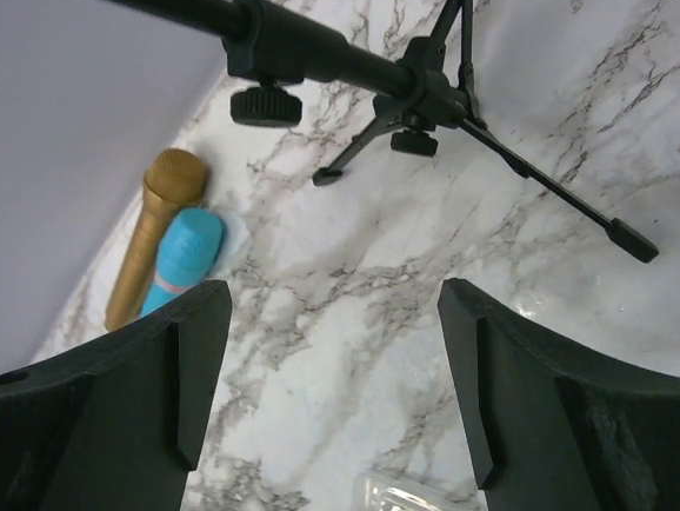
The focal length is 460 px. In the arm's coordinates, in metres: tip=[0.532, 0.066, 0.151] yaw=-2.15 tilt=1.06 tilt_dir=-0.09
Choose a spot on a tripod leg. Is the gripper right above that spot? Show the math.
Tripod leg: pixel (634, 243)
Spot straight below the gripper: (497, 267)
Gap right in the picture: about 0.067 m
Gap up in the picture: about 0.014 m
Picture right, in the arm's axes = (cos(yaw), sin(yaw)) = (cos(-2.15), sin(-2.15)) = (-0.547, -0.837)
Picture up, in the arm's axes = (-sin(yaw), cos(yaw)) = (0.837, -0.547)
Move = gap right * picture right + gap up * picture up = 0.067 * (-0.547, -0.837) + 0.014 * (0.837, -0.547) = (-0.025, -0.064) m
Target = tip + move = (0.532, 0.066) + (-0.025, -0.064) = (0.507, 0.002) m
Distance to move = sqrt((-0.025)^2 + (-0.064)^2) = 0.069 m
Lined up (within 0.02 m)? 0.069 >= 0.02, so no
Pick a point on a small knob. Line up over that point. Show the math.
Small knob: pixel (271, 107)
Spot straight below the gripper: (497, 267)
Gap right in the picture: about -0.006 m
Gap up in the picture: about 0.057 m
Picture right, in the arm's axes = (cos(yaw), sin(yaw)) = (cos(-2.15), sin(-2.15)) = (-0.547, -0.837)
Picture up, in the arm's axes = (-sin(yaw), cos(yaw)) = (0.837, -0.547)
Move = gap right * picture right + gap up * picture up = -0.006 * (-0.547, -0.837) + 0.057 * (0.837, -0.547) = (0.051, -0.026) m
Target = tip + move = (0.532, 0.066) + (0.051, -0.026) = (0.583, 0.040) m
Distance to move = sqrt(0.051^2 + (-0.026)^2) = 0.057 m
Already lined up (within 0.02 m)? 0.057 >= 0.02, so no
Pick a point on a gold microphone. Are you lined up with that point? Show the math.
Gold microphone: pixel (177, 176)
Spot straight below the gripper: (497, 267)
Gap right in the picture: about -0.250 m
Gap up in the picture: about 0.067 m
Picture right, in the arm's axes = (cos(yaw), sin(yaw)) = (cos(-2.15), sin(-2.15)) = (-0.547, -0.837)
Picture up, in the arm's axes = (-sin(yaw), cos(yaw)) = (0.837, -0.547)
Move = gap right * picture right + gap up * picture up = -0.250 * (-0.547, -0.837) + 0.067 * (0.837, -0.547) = (0.193, 0.173) m
Target = tip + move = (0.532, 0.066) + (0.193, 0.173) = (0.725, 0.239) m
Distance to move = sqrt(0.193^2 + 0.173^2) = 0.259 m
Lined up (within 0.02 m)? 0.259 >= 0.02, so no
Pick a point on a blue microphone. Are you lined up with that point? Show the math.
Blue microphone: pixel (190, 249)
Spot straight below the gripper: (497, 267)
Gap right in the picture: about -0.237 m
Gap up in the picture: about 0.008 m
Picture right, in the arm's axes = (cos(yaw), sin(yaw)) = (cos(-2.15), sin(-2.15)) = (-0.547, -0.837)
Picture up, in the arm's axes = (-sin(yaw), cos(yaw)) = (0.837, -0.547)
Move = gap right * picture right + gap up * picture up = -0.237 * (-0.547, -0.837) + 0.008 * (0.837, -0.547) = (0.136, 0.194) m
Target = tip + move = (0.532, 0.066) + (0.136, 0.194) = (0.668, 0.260) m
Distance to move = sqrt(0.136^2 + 0.194^2) = 0.237 m
Lined up (within 0.02 m)? 0.237 >= 0.02, so no
